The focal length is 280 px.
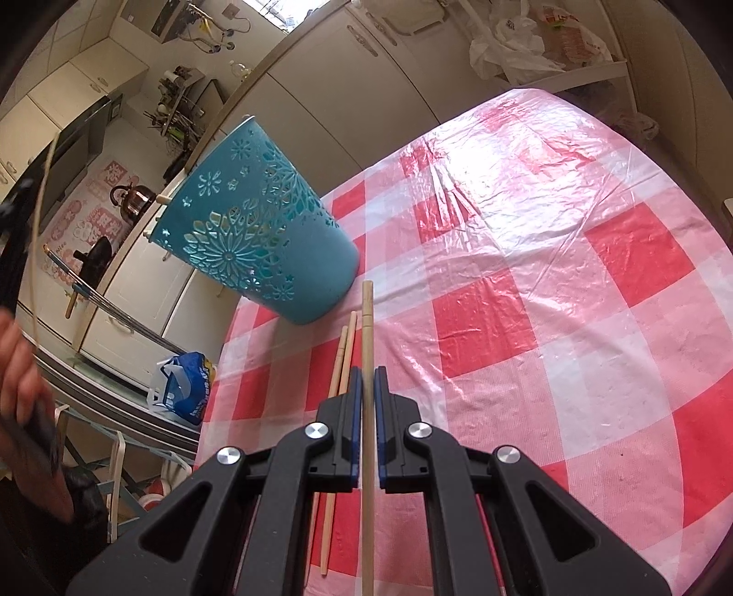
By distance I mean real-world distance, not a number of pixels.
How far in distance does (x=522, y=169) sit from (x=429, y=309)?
0.143m

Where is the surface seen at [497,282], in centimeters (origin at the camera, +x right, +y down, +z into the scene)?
(7.8, -1.5, 15.7)

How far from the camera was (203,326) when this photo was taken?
1174 millimetres

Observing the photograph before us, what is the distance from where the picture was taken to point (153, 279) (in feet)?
3.260

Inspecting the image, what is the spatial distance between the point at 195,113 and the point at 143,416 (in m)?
1.693

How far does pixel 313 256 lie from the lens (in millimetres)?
215

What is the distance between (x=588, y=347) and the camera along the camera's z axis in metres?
0.103

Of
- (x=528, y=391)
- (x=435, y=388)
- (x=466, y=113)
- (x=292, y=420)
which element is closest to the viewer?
(x=528, y=391)

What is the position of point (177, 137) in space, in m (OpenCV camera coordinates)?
(-1.277, -1.136, 1.306)

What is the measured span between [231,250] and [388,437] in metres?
0.163

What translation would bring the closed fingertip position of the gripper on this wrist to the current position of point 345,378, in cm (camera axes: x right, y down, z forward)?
(-1.7, 1.3, 5.9)

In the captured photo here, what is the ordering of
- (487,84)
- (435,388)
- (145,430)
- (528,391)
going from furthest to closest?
(487,84) > (145,430) > (435,388) > (528,391)

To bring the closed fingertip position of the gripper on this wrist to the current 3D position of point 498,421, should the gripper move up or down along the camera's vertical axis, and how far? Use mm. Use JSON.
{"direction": "down", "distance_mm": 18}

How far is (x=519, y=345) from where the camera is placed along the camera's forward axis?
13.0cm

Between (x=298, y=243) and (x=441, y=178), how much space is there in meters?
0.151

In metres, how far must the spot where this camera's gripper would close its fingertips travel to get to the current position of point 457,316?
0.071

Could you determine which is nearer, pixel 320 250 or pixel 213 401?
pixel 320 250

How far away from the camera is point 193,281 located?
1157 millimetres

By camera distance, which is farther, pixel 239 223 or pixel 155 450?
pixel 155 450

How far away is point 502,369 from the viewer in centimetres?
12.9

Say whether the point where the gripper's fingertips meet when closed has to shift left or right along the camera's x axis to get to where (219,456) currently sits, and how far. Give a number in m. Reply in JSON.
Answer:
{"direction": "left", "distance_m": 0.042}

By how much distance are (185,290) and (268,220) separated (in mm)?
1224

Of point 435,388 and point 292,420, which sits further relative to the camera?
point 292,420

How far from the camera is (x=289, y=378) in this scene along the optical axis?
0.765 ft

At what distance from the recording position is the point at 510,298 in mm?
146

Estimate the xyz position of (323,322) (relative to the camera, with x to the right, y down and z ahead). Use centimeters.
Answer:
(-3.9, 1.4, 24.4)

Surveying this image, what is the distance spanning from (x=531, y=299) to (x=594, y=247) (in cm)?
5.3
